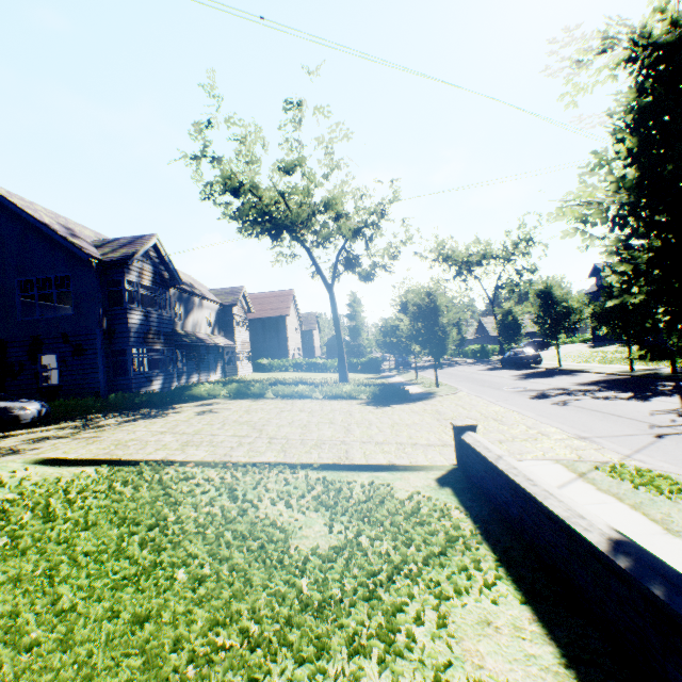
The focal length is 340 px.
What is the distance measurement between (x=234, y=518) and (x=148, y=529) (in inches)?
47.1

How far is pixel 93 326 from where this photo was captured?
1648 centimetres

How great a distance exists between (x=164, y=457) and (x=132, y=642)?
509cm

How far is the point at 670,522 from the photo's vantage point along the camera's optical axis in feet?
14.5

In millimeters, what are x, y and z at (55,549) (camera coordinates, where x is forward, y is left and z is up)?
(4406, 3683, -2692)

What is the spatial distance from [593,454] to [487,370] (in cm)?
2438

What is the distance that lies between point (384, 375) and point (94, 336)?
2466cm

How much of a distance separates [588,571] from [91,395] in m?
18.8

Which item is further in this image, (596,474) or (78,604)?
(596,474)

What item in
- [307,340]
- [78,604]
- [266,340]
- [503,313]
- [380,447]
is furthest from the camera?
[307,340]

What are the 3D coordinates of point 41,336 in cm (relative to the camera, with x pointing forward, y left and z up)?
(1659, 1460, 23)

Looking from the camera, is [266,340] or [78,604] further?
[266,340]

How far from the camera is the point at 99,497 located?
591 cm

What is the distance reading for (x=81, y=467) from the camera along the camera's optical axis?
24.7ft

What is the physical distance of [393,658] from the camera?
2.88 m

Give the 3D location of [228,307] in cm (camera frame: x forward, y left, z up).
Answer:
(3206, 1057, 316)

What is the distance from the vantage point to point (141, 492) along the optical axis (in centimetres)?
618

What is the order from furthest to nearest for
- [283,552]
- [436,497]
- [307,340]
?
[307,340]
[436,497]
[283,552]

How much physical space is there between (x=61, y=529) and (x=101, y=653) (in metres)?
2.82

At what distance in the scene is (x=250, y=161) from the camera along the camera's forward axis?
74.2 ft

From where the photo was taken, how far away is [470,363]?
135 feet

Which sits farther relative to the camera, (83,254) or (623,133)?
(83,254)

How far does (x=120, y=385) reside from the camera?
16.9m
